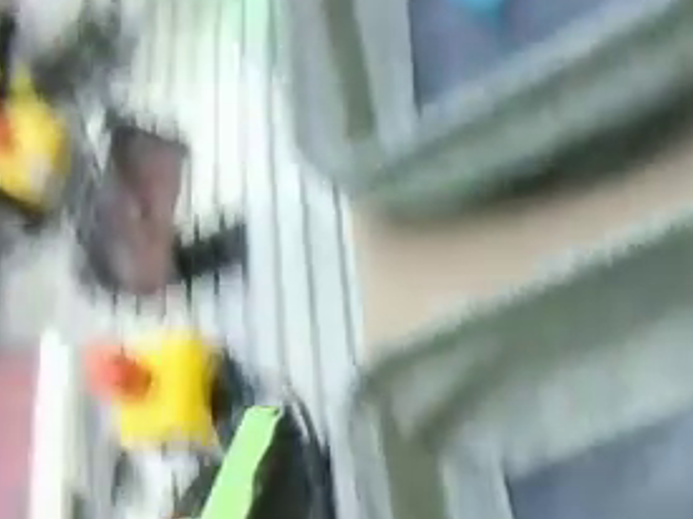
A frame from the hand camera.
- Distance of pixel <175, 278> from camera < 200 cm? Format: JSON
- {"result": true}
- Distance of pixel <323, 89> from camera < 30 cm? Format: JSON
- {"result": false}
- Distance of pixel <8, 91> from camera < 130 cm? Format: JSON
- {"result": true}
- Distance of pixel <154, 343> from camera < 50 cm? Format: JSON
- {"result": false}
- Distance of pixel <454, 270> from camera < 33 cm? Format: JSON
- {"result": false}
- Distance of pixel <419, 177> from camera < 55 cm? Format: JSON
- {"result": true}
